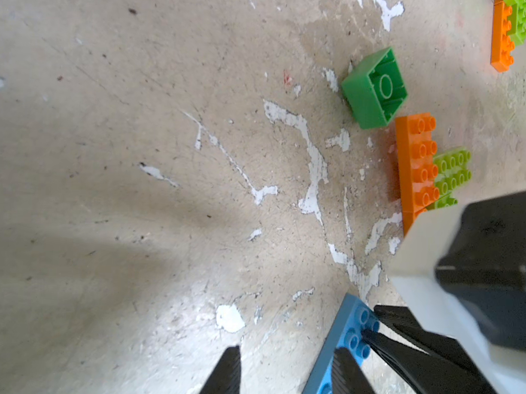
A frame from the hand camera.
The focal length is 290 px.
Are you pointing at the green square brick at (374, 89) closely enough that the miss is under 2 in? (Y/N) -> N
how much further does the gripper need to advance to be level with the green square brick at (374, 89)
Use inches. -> 4.6 in
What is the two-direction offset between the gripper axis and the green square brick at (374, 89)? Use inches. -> right: 2.0 in / up: 2.6 in
